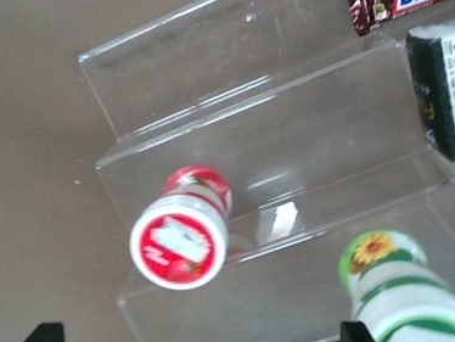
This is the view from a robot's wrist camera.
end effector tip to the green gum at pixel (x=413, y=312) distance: 3.9 in
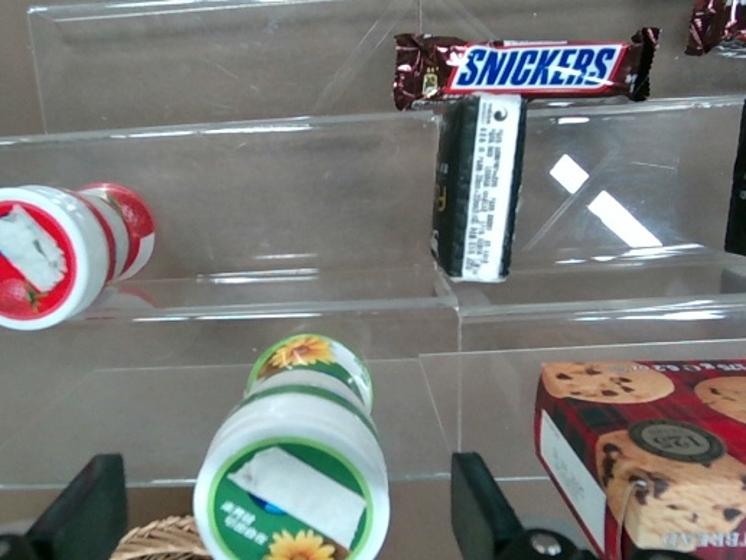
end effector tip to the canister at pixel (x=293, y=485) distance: 0.3 in
